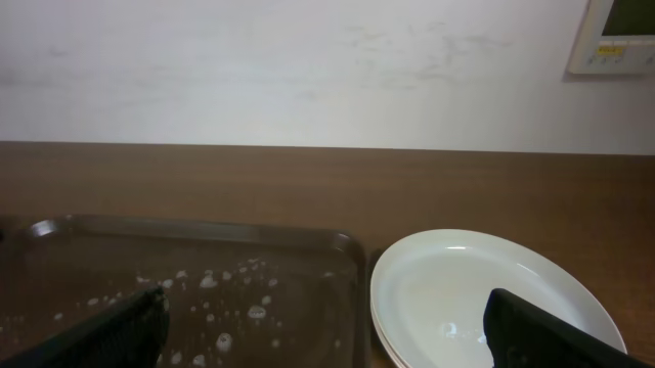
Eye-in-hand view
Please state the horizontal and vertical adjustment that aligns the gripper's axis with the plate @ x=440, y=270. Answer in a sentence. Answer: The alignment correction needed for the plate @ x=440, y=270 in the gripper frame is 0.114 m to the right and 0.145 m down.
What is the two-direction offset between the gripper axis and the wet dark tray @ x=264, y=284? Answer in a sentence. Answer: It's 0.060 m to the left and 0.156 m down in the gripper's frame.
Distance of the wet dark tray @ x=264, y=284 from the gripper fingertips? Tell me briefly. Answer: Around 0.249 m, I'd say.
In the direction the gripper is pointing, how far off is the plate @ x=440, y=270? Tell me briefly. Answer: Close to 0.192 m.
